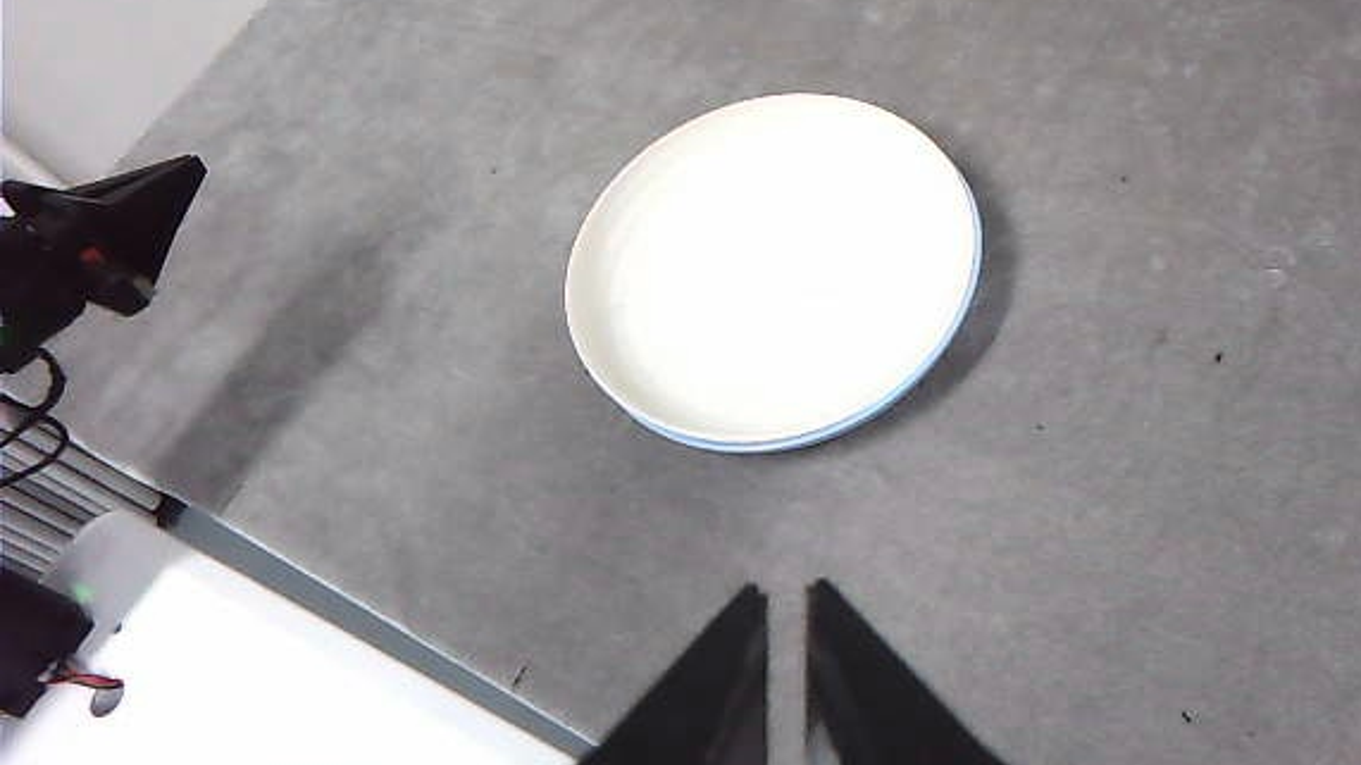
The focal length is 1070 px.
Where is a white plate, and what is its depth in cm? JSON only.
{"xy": [771, 275], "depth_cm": 53.3}
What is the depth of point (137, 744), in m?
0.507
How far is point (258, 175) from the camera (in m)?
0.722
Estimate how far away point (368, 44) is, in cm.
76.5
